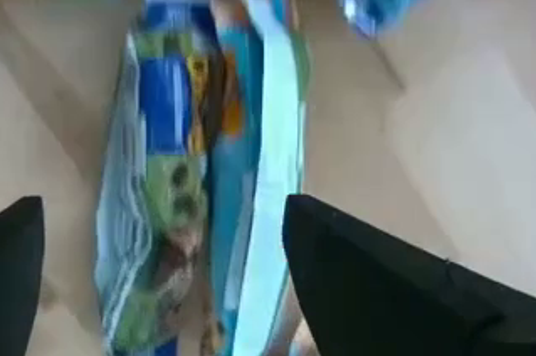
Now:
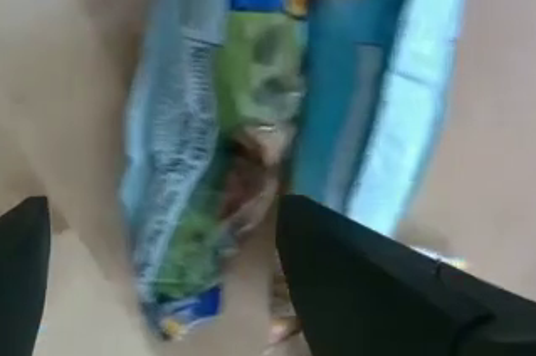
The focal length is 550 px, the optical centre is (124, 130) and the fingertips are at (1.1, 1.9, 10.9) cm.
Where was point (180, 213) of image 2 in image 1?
[130, 289]
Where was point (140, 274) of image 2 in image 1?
[106, 335]
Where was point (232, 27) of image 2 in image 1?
[153, 165]
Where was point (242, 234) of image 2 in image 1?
[175, 303]
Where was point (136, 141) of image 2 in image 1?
[102, 239]
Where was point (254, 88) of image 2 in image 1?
[172, 203]
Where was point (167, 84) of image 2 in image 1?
[120, 199]
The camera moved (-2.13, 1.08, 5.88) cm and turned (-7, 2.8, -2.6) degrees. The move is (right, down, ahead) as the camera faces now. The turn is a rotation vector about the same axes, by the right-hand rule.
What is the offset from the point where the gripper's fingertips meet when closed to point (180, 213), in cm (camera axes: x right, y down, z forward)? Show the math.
Same point in image 1: (130, 289)
Lens distortion: small
With the camera's turn undone = (130, 289) rotated by (7, -2.8, 2.6) degrees = (98, 218)
Parallax in x = 98 - 180 = -82 px
Pixels from centre = 98 - 124 = -26 px
Depth = (focal length · move right - pixels from centre · move ahead) / parallax = (550 · (-2.13) - (-26) · 5.88) / (-82) = (-1171.5 - (-152.88)) / (-82) = -1018.62 / (-82) = 12.4 cm
Right of the camera = (x - centre x) · depth / focal length = (180 - 124) · 12.4 / 550 = 1.3 cm
Down from the camera = (y - centre y) · depth / focal length = (213 - 130) · 12.4 / 550 = 1.9 cm
From the fingertips = (right, down, depth) - fingertips = (1.3, 1.9, 12.4) - (1.1, 1.9, 10.9) = (0.2, 0.0, 1.5) cm
Between the fingers? maybe
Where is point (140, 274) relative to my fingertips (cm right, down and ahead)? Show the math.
Same point in image 1: (106, 335)
Lens distortion: small
With the camera's turn undone = (106, 335) rotated by (7, -2.8, 2.6) degrees = (73, 260)
Parallax in x = 73 - 140 = -67 px
Pixels from centre = 73 - 124 = -51 px
Depth = (focal length · move right - pixels from centre · move ahead) / parallax = (550 · (-2.13) - (-51) · 5.88) / (-67) = (-1171.5 - (-299.88)) / (-67) = -871.62 / (-67) = 13.0 cm
Right of the camera = (x - centre x) · depth / focal length = (140 - 124) · 13.0 / 550 = 0.4 cm
Down from the camera = (y - centre y) · depth / focal length = (274 - 130) · 13.0 / 550 = 3.4 cm
From the fingertips = (right, down, depth) - fingertips = (0.4, 3.4, 13.0) - (1.1, 1.9, 10.9) = (-0.7, 1.5, 2.1) cm
Between the fingers? no
